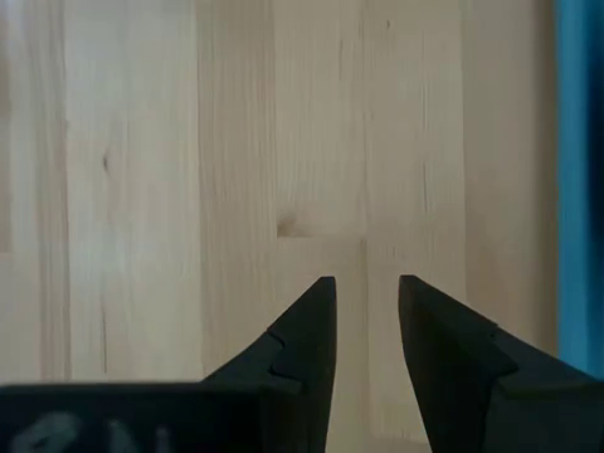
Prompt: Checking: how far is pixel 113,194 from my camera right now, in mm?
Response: 254mm

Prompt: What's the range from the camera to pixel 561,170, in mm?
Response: 155mm

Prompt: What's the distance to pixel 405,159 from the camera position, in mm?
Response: 194mm

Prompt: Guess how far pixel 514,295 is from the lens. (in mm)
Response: 178mm

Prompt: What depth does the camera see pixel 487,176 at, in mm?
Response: 181mm

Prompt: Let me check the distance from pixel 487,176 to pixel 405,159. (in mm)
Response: 39mm

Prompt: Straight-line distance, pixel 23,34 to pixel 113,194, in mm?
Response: 126mm

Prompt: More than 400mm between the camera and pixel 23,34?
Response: No

